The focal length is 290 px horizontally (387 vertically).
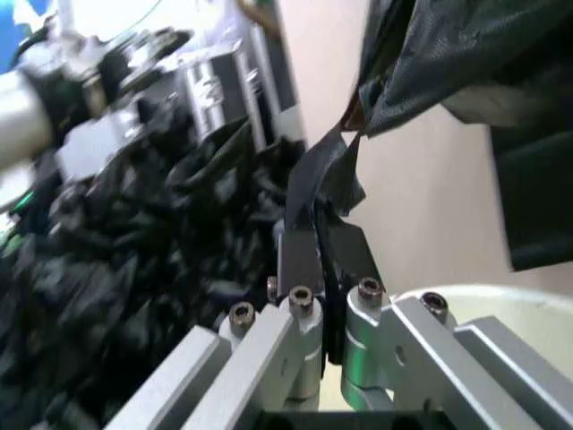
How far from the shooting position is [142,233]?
849 mm

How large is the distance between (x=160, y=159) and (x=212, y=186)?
0.300 meters

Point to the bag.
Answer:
[326,174]

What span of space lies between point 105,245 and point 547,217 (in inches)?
36.56

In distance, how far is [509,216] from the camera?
0.338 m

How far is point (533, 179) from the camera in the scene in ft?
1.037

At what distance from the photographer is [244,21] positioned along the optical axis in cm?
142.3

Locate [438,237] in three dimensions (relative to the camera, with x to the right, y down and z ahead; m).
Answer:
(0.271, 0.028, 0.501)

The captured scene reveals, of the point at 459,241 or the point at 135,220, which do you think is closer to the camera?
the point at 459,241

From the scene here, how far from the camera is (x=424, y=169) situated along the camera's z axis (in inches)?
19.38

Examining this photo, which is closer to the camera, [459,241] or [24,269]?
[459,241]

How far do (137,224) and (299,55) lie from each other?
577 mm

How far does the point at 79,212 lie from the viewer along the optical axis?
828mm

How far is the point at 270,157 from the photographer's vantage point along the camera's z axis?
3.250 feet

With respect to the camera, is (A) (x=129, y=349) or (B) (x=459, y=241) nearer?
(B) (x=459, y=241)

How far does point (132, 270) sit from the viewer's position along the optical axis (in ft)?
2.612

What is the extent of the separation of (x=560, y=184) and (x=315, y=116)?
0.484 metres

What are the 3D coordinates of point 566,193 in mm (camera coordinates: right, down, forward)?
(300, -17, 303)
